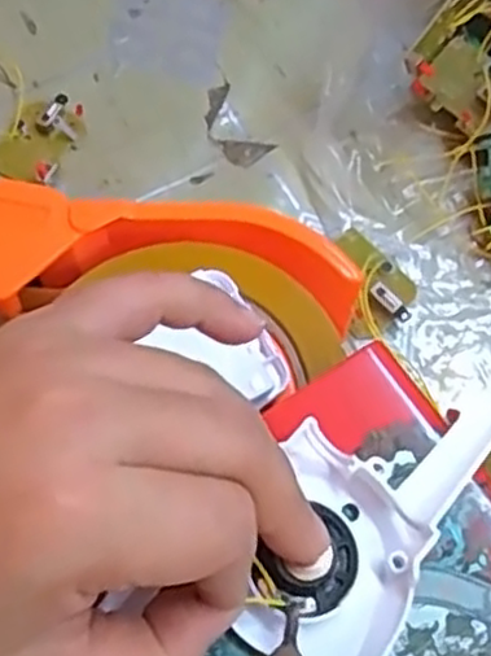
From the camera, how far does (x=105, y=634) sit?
0.20m

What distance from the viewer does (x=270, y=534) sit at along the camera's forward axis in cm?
20.5

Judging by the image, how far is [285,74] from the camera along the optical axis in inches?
15.98

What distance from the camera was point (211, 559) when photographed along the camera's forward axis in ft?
0.59

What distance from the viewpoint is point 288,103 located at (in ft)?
1.31

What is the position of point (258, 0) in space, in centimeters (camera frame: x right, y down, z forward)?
(0.7, -16.7, 42.2)

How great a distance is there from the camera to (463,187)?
38.3cm

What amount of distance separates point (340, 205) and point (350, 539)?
182 millimetres

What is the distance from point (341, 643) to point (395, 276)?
0.577ft

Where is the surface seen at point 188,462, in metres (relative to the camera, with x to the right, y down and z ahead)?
(-0.012, 0.027, 0.182)

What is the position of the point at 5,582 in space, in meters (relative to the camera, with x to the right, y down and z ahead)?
(-0.045, 0.047, 0.167)

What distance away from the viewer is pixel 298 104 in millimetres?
398

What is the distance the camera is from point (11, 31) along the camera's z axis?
0.41m

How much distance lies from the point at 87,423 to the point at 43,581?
0.03m

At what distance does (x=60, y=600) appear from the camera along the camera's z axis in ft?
0.57
